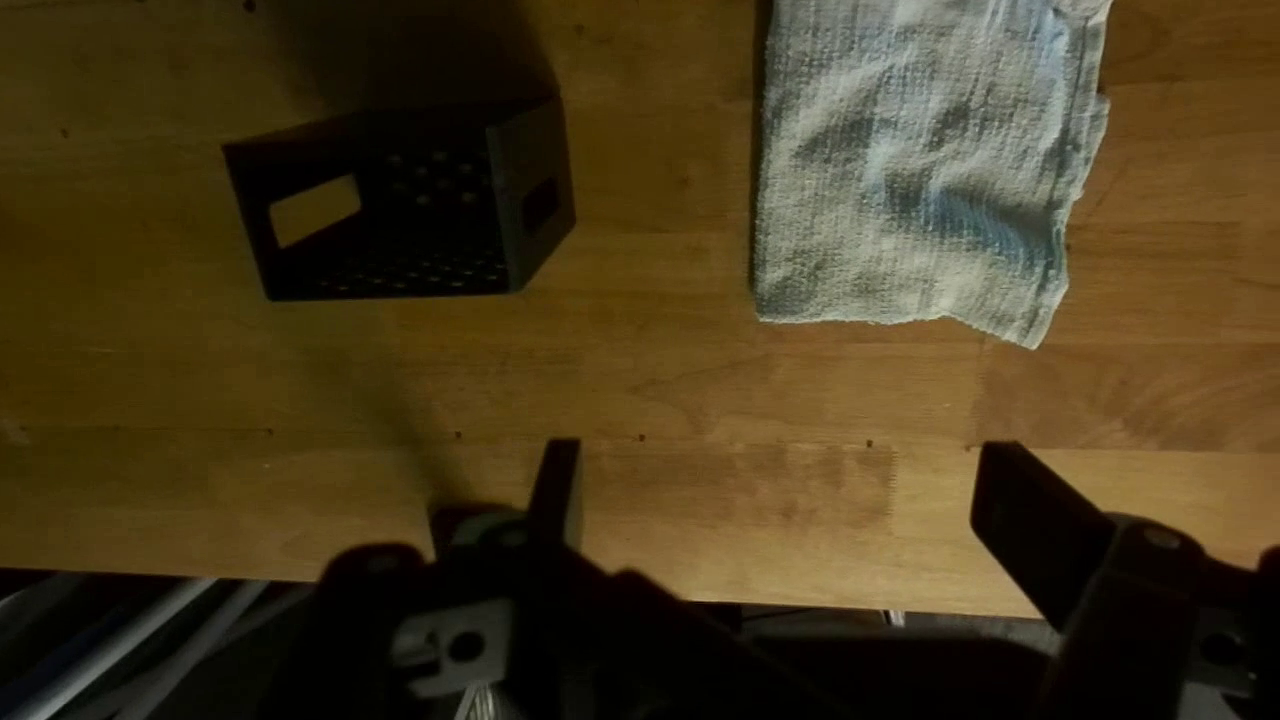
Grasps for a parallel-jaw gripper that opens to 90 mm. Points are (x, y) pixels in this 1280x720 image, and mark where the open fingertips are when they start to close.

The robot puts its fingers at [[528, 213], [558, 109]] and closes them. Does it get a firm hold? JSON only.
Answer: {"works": false, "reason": "finger_hits_object"}

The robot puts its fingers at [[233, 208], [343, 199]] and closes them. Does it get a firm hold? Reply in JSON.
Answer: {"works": true}

